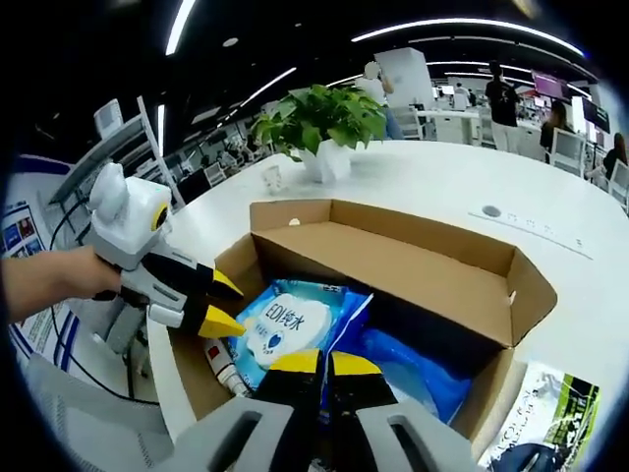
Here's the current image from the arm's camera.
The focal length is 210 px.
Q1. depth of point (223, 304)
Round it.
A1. about 23 centimetres

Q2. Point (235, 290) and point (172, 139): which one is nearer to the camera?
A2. point (235, 290)

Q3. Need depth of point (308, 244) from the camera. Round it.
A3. about 22 centimetres

